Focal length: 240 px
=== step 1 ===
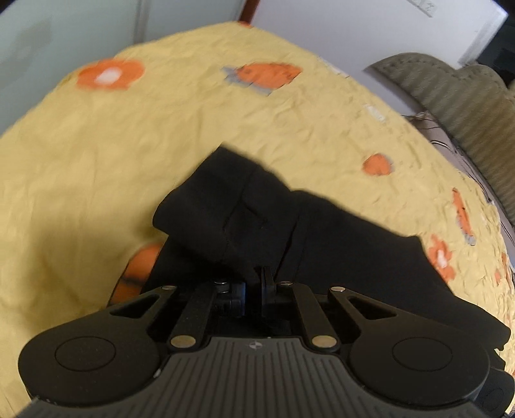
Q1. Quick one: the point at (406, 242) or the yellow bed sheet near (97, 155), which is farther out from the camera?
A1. That's the point at (406, 242).

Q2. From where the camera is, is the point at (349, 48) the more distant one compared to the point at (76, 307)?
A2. yes

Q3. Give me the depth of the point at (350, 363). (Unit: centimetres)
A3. 4.9 cm, roughly.

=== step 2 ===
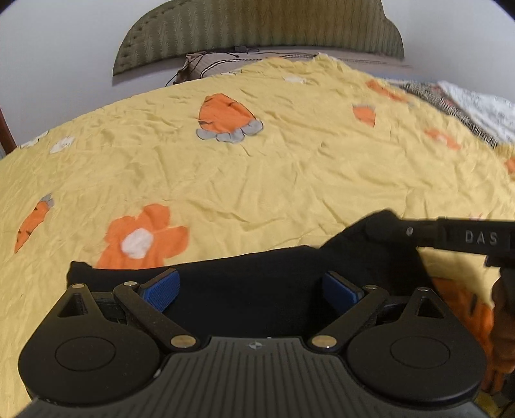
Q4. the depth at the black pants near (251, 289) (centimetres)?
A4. Its depth is about 14.2 cm.

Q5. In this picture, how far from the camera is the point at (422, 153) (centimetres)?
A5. Approximately 30.7 cm.

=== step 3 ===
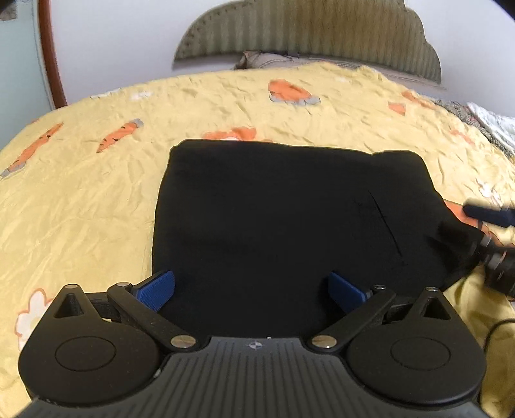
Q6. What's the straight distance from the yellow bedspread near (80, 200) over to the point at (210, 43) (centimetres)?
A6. Best guess: 112.6 cm.

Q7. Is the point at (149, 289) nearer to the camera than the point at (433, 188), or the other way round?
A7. Going with the point at (149, 289).

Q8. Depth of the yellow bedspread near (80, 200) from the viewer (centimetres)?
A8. Its depth is about 22.8 cm.

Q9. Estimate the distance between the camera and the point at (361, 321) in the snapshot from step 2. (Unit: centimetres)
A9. Its depth is about 7.0 cm.

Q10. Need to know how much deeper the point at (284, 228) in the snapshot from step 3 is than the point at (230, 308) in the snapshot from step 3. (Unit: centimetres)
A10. by 4.2 cm

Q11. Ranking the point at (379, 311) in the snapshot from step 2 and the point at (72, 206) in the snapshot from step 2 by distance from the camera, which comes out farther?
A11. That's the point at (72, 206) in the snapshot from step 2.

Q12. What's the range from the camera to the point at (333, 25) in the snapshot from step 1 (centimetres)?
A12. Around 93.6 cm.

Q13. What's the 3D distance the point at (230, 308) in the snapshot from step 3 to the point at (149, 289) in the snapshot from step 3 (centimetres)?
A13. I'd say 5.3 cm.

